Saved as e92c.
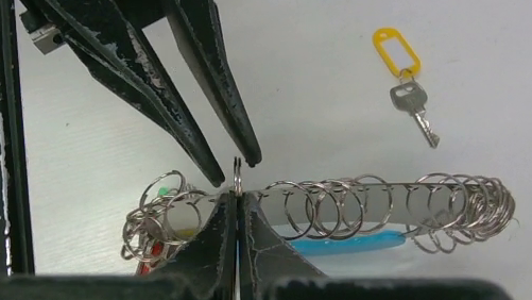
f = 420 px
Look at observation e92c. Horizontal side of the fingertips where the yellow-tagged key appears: right
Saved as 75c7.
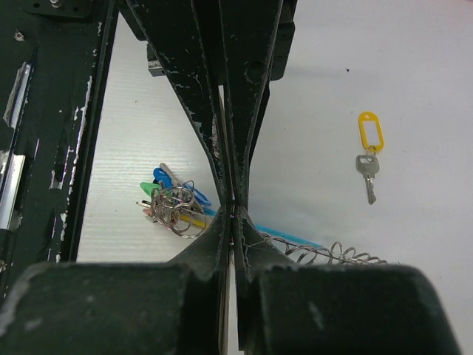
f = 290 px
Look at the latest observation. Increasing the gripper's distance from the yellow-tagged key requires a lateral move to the left.
